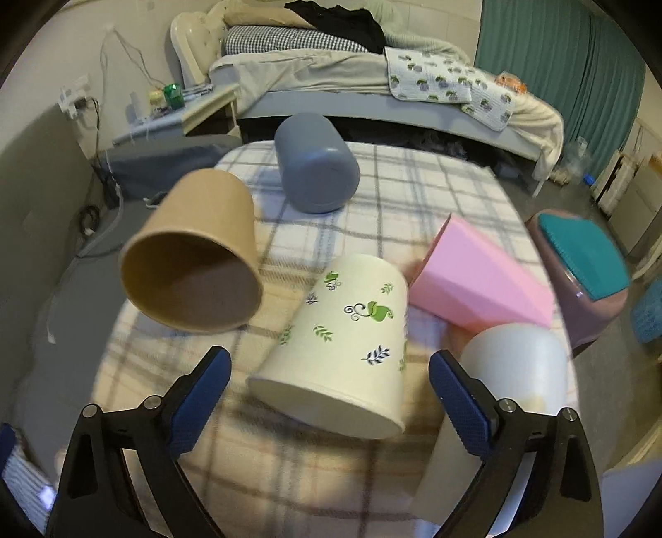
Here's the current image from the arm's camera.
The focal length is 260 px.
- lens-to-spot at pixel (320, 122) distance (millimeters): 222
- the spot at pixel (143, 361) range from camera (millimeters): 141
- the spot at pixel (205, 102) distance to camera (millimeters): 704
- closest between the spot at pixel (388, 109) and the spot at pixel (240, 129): spot at pixel (388, 109)
